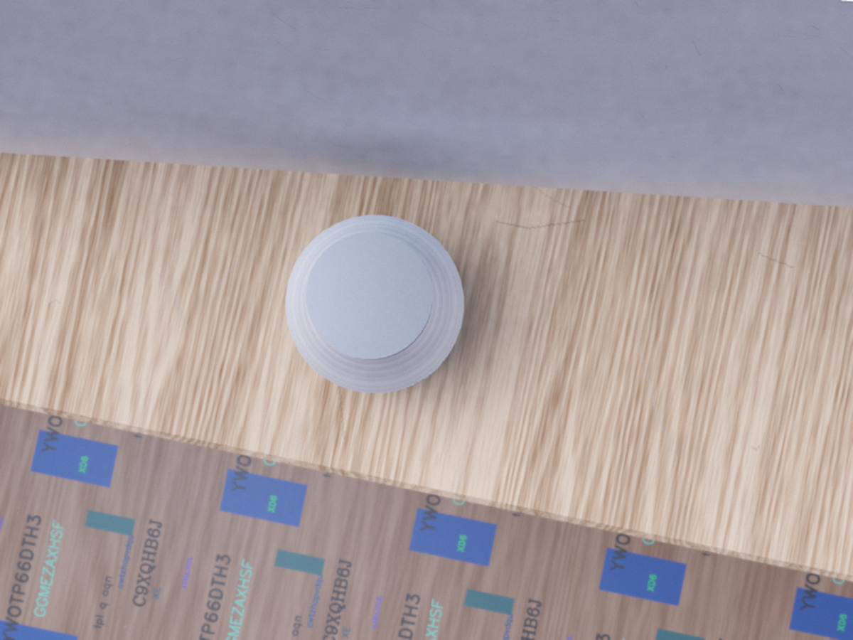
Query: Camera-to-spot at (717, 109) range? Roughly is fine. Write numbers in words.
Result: Thirty-six centimetres.
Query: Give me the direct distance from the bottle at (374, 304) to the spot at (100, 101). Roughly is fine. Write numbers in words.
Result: Nine centimetres.
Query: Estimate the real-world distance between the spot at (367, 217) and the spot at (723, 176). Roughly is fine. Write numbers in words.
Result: Eleven centimetres.
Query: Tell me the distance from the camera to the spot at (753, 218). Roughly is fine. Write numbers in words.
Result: Fifty-two centimetres.
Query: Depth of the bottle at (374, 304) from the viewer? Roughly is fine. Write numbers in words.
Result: Thirty-nine centimetres.
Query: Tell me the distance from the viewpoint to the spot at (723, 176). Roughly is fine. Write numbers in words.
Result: Forty-seven centimetres.
